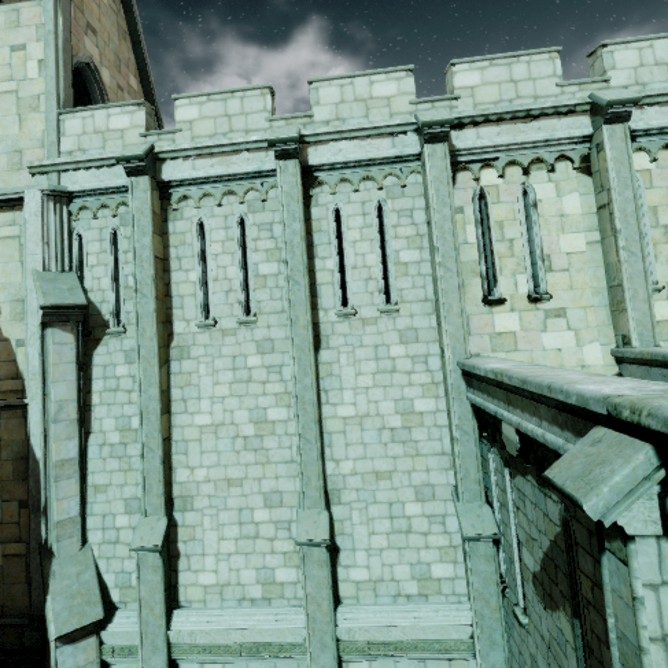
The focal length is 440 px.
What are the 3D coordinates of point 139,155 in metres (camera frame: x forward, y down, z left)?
(9.04, -3.89, 4.25)

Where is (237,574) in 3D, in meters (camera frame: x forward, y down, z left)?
(9.59, 5.01, 2.05)

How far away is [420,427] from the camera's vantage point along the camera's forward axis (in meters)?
9.65

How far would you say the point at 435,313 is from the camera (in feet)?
32.1

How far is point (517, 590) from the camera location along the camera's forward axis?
809 centimetres

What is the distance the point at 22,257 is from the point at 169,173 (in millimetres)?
4053

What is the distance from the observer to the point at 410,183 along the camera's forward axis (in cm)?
980

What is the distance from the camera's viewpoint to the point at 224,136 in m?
9.72

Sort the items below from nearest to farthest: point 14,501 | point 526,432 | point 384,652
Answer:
point 526,432
point 384,652
point 14,501

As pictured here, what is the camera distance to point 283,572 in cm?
956

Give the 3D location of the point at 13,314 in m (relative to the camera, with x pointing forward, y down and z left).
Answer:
(9.94, -0.47, 7.59)

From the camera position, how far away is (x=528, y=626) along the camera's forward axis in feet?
25.4

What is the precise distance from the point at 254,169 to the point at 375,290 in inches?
153

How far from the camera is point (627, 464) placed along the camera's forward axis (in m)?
3.54

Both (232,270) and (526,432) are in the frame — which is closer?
(526,432)

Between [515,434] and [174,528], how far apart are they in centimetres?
732

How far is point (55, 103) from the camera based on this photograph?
32.2 ft

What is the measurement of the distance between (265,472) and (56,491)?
14.5ft

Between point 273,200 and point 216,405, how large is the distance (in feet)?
15.9

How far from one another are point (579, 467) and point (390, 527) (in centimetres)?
635

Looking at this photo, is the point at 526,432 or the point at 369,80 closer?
the point at 526,432

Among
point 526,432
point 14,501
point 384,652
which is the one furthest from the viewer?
point 14,501
